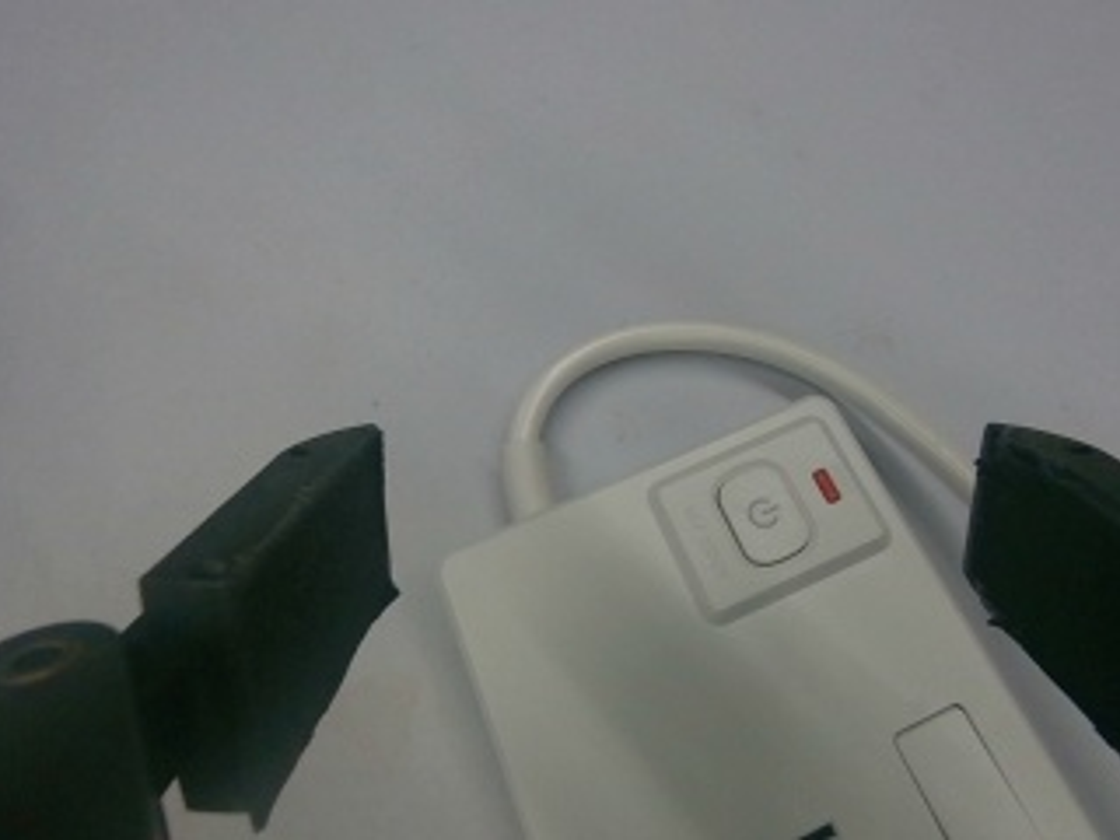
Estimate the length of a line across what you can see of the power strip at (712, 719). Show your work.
Real size ≈ 8.3 cm
Edges: (518, 803), (958, 614)
Apparent size = √((958 - 518)² + (803 - 614)²) = 479 px
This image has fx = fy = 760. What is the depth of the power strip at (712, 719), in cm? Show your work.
Distance from the camera = focal length × real size / apparent size = 760 × 8.3 / 479 = 13.2 cm
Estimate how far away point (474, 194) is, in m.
0.21
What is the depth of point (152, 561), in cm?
17.2
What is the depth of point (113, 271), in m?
0.20
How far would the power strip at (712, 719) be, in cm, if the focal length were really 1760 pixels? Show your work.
Distance from the camera = focal length × real size / apparent size = 1760 × 8.3 / 479 = 30.5 cm
